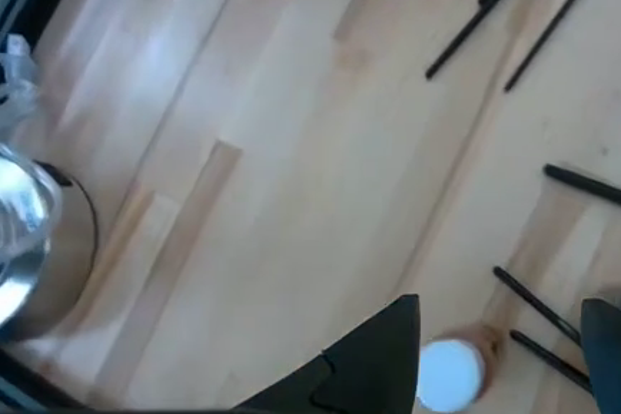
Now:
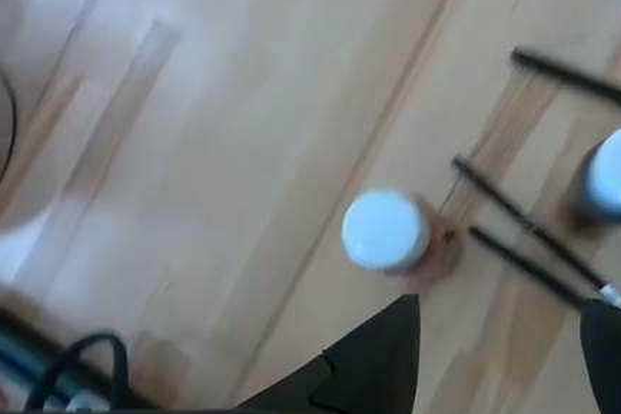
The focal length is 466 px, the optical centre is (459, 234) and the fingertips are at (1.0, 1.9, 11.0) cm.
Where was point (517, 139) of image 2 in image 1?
[551, 248]
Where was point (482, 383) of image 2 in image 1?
out of view
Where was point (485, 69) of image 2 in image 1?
[519, 181]
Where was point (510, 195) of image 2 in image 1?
[546, 301]
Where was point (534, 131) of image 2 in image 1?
[567, 240]
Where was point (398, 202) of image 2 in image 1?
[460, 351]
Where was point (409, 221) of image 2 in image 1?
[471, 367]
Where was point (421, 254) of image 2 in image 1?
[479, 388]
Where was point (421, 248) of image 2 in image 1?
[479, 383]
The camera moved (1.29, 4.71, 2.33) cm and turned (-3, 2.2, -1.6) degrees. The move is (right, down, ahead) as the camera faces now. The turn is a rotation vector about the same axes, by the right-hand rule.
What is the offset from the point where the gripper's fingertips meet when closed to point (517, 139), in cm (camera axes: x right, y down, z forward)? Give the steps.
Same point in image 1: (551, 248)
Lens distortion: small
With the camera's turn undone = (551, 248) rotated by (3, -2.2, 1.6) degrees = (532, 226)
Shift in y = 226 − 139 = 87 px
Pixels from centre = 226 − 234 = -8 px
Depth = (focal length × move down − pixels from centre × move ahead) / shift = (466 × 4.71 − (-8) × 2.33) / 87 = (2194.86 − (-18.64)) / 87 = 2213.5 / 87 = 25.4 cm
Right of the camera = (x − centre x) × depth / focal length = (517 − 459) × 25.4 / 466 = 3.2 cm
Down from the camera = (y − centre y) × depth / focal length = (139 − 234) × 25.4 / 466 = -5.2 cm
From the fingertips = (right, down, depth) − fingertips = (3.2, -5.2, 25.4) − (1.0, 1.9, 11.0) = (2.2, -7.1, 14.4) cm
Between the fingers? no
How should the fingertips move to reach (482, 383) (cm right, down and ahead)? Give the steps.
Same point in image 1: out of view, so can't triangulate
Depth by eye ≈ 24.9 cm
Right of the camera = (x − centre x) × depth / focal length = (482 − 459) × 24.9 / 466 = 1.2 cm
Down from the camera = (y − centre y) × depth / focal length = (383 − 234) × 24.9 / 466 = 8.0 cm
From the fingertips = (right, down, depth) − fingertips = (1.2, 8.0, 24.9) − (1.0, 1.9, 11.0) = (0.2, 6.1, 13.9) cm
Between the fingers? no
